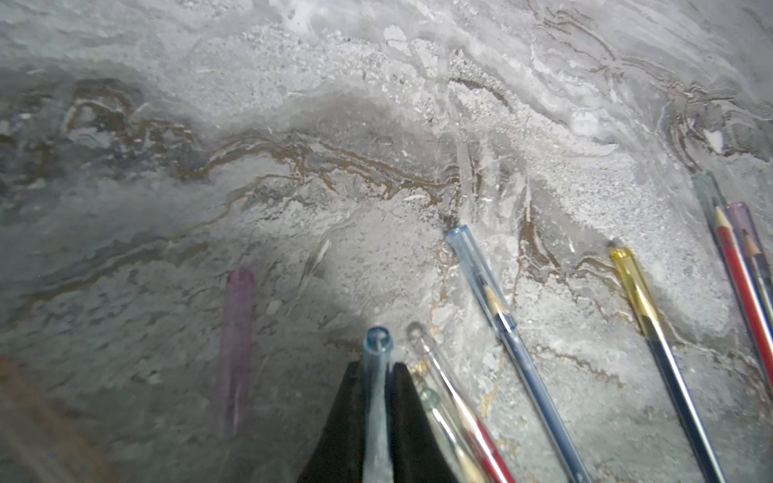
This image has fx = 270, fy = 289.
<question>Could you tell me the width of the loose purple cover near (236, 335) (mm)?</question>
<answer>11 mm.</answer>
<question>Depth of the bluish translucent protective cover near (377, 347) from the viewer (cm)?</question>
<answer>10.4 cm.</answer>
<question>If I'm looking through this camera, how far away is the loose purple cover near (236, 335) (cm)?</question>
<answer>9.3 cm.</answer>
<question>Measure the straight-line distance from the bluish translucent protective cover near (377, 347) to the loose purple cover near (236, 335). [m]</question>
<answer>0.050 m.</answer>
